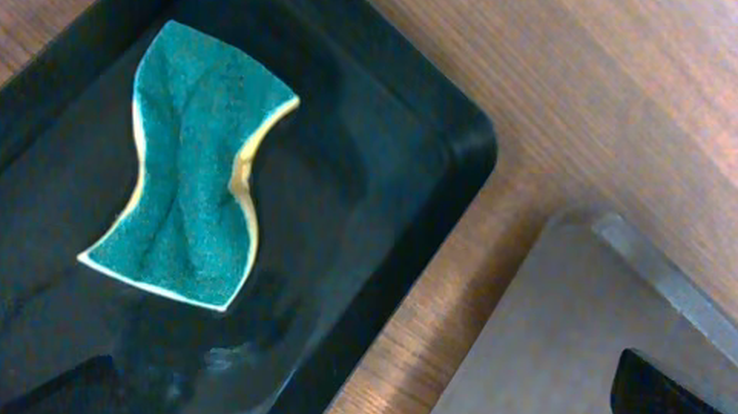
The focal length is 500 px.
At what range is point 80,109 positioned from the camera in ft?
0.769

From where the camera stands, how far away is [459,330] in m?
0.294

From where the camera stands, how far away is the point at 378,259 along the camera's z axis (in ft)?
0.911

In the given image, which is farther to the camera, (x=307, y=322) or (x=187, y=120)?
(x=307, y=322)

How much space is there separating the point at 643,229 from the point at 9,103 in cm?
37.5

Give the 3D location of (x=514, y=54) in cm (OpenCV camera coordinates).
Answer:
(9.6, -10.0, 32.6)

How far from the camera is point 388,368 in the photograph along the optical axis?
0.908 ft

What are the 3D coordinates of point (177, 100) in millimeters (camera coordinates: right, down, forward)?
(-86, -48, 222)

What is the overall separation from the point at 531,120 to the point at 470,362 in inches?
6.27

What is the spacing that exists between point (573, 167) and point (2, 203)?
1.056 feet

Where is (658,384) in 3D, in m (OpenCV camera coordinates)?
(0.051, 0.031, 0.086)

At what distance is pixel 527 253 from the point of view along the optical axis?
0.314 metres

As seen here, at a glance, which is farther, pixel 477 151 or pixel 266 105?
pixel 477 151

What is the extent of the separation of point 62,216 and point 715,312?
1.365ft

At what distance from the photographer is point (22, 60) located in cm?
23.2

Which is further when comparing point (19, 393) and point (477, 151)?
point (477, 151)

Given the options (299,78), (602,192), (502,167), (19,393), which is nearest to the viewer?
(19,393)

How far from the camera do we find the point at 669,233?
357 mm

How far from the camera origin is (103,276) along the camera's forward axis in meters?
0.233

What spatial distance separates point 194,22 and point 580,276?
0.277 meters

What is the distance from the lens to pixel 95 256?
0.205m

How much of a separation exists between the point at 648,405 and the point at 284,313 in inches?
7.74

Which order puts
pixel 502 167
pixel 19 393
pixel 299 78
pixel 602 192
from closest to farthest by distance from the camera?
pixel 19 393, pixel 299 78, pixel 502 167, pixel 602 192
